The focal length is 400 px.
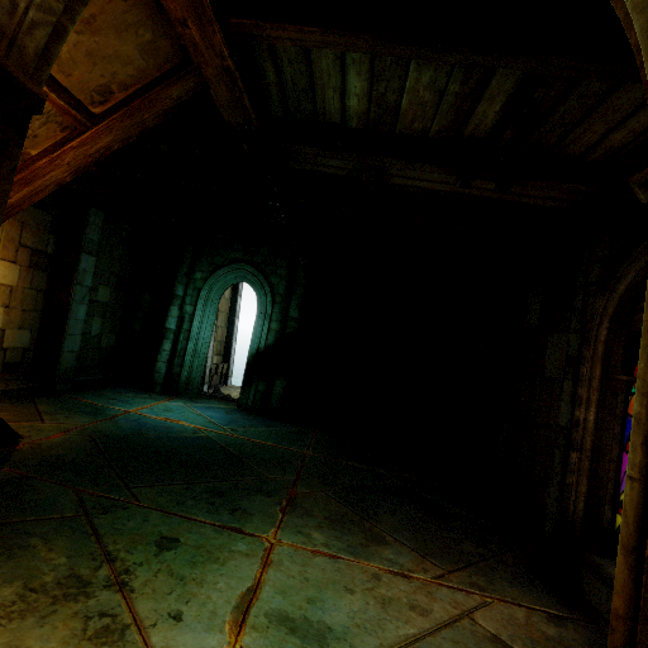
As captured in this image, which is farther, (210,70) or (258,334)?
(258,334)

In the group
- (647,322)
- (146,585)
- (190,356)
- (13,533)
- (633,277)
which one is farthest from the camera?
(190,356)

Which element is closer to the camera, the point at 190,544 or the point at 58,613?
the point at 58,613

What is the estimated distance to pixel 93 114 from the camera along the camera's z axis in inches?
129

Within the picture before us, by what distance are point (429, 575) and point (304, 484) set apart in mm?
2675

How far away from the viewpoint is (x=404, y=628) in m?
4.13

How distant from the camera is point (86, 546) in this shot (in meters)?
4.23

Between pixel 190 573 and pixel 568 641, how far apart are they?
12.9 feet

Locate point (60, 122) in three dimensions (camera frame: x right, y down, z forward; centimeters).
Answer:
(-221, -169, 317)

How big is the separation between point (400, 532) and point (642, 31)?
252 inches

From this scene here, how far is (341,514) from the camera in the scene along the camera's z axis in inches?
252

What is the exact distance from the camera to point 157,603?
3.68 meters

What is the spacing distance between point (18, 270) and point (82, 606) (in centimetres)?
798

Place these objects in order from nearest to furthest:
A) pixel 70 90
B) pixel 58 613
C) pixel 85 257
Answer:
pixel 70 90 → pixel 58 613 → pixel 85 257

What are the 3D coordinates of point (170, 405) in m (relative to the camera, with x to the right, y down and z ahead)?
(-4.17, 2.15, 10.93)

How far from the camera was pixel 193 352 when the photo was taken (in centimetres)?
1235

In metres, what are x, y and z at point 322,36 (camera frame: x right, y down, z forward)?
(-0.02, -2.18, 2.90)

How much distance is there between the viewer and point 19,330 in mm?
8995

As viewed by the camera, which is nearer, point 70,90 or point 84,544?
point 70,90

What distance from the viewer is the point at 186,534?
4864 millimetres

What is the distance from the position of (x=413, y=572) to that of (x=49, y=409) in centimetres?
761

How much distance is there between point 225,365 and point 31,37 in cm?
2057

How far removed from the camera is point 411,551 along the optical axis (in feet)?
18.8
